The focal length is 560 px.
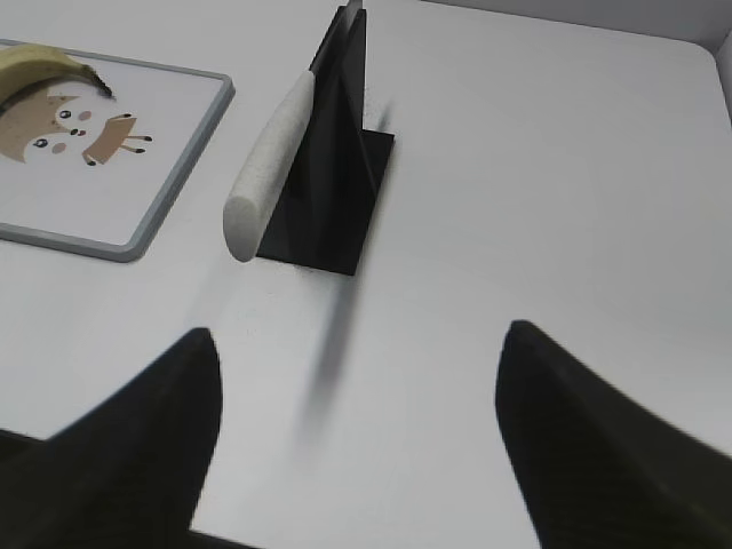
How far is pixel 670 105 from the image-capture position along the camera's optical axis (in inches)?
21.97

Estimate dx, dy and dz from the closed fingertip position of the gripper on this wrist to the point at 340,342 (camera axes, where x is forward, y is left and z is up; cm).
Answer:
(26.7, 1.8, -3.6)

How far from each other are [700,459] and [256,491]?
0.986 feet

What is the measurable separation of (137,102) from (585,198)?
40.8 cm

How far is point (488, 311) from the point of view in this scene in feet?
1.34

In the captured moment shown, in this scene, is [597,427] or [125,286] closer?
[597,427]

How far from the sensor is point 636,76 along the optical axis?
585 mm

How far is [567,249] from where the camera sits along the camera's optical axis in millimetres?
444

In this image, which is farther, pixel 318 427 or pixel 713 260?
pixel 713 260

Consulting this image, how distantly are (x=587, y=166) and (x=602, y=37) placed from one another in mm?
213

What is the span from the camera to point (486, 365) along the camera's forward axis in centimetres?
38.3

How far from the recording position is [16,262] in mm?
415

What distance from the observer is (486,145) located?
0.51m

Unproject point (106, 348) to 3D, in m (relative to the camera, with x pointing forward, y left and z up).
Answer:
(0.378, 0.175, -0.064)

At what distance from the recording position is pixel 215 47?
582 millimetres

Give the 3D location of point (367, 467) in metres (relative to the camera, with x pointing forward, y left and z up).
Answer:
(0.340, 0.000, -0.129)

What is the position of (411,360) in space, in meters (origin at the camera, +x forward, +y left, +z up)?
(0.383, -0.029, -0.073)

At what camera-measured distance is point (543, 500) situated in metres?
0.10

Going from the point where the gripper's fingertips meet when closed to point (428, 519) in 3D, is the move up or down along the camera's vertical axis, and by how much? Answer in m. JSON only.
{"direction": "down", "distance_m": 0.128}

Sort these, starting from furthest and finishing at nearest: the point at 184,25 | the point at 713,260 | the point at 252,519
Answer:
the point at 184,25 > the point at 713,260 > the point at 252,519

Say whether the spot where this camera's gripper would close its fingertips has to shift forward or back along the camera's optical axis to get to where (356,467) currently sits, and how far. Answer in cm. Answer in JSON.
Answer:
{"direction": "forward", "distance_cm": 21.9}

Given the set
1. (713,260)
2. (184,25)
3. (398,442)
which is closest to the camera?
(398,442)

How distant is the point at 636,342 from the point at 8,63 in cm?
56.5

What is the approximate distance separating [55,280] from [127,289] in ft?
0.17

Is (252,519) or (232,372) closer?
(252,519)

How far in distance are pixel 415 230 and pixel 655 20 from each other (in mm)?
403

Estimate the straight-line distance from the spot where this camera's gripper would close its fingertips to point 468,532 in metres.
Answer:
0.25
